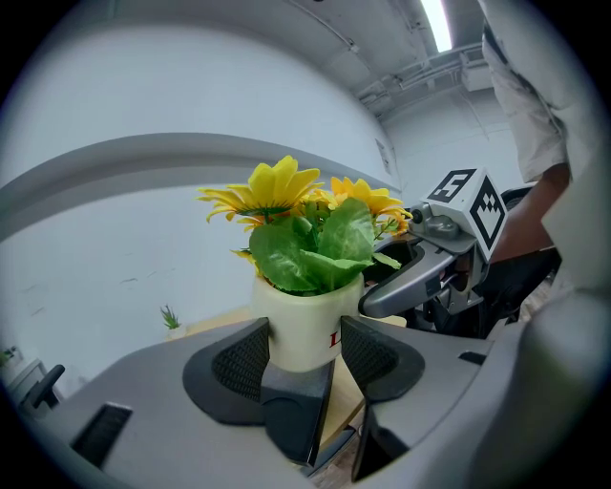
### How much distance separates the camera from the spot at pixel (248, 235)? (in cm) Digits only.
68.5

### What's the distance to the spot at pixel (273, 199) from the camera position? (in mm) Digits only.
99

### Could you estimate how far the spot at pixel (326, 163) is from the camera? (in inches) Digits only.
38.0

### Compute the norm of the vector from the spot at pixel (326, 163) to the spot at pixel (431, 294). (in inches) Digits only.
42.5

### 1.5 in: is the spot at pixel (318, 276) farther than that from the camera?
Yes

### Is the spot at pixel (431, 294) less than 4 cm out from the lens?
No

